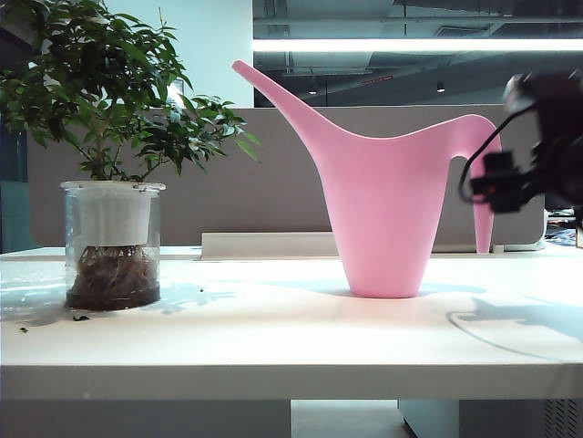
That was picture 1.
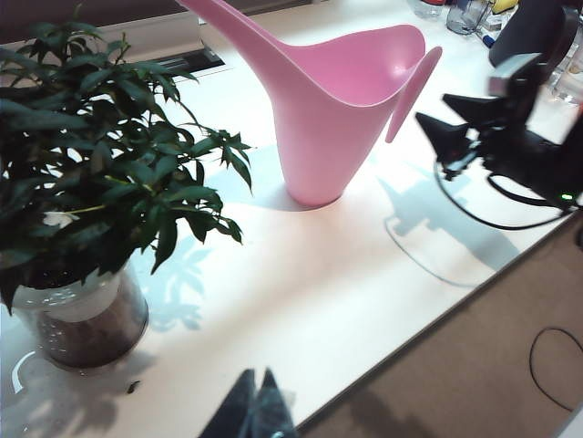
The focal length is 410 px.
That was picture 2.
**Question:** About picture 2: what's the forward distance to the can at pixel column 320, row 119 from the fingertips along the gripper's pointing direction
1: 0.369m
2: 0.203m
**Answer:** 1: 0.369m

